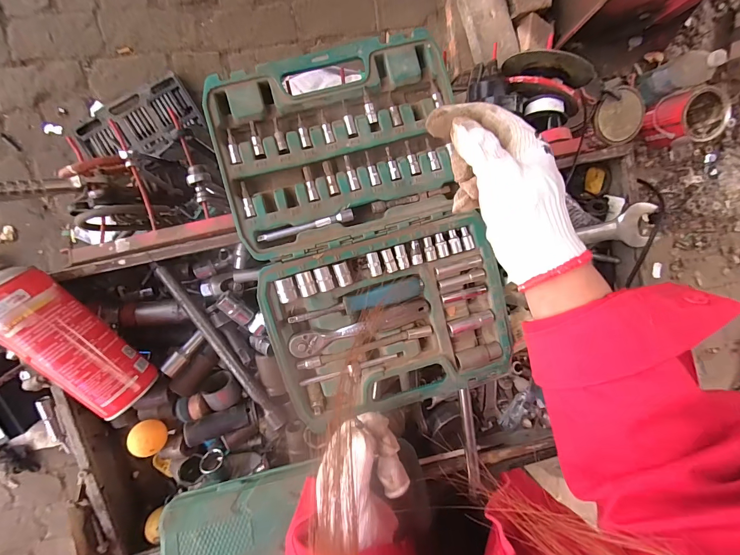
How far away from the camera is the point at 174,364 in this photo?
39.7 centimetres

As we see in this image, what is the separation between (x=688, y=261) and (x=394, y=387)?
1.275 metres

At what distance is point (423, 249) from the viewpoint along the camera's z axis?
368mm

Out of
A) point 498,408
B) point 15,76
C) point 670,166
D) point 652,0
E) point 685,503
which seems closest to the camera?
point 685,503

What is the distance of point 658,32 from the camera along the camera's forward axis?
0.956 meters

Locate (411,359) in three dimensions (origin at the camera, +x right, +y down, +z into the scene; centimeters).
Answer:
(4.7, 9.2, 38.9)

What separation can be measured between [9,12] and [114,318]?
1148 millimetres

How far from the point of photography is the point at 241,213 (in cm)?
35.1

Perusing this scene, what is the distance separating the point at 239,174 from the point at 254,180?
0.056 ft

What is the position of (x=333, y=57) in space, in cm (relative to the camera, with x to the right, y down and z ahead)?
(-3.8, -22.4, 35.4)

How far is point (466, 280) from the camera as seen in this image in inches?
14.78

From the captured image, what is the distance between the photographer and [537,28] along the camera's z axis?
922 mm

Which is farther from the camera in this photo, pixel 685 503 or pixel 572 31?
pixel 572 31

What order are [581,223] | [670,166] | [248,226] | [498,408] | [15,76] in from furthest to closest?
1. [670,166]
2. [15,76]
3. [498,408]
4. [581,223]
5. [248,226]

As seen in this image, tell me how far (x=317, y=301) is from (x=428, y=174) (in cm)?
17.7

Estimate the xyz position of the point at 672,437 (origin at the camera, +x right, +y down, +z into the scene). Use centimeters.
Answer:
(19.6, 10.3, 22.4)

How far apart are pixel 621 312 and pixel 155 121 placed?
1.168 m

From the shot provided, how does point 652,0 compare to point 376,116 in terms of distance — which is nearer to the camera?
point 376,116

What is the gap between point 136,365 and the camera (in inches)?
14.43

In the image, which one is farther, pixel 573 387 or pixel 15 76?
pixel 15 76

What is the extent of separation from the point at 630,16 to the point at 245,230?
3.900ft

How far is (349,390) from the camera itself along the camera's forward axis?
1.262 ft

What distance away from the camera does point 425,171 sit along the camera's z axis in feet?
1.201
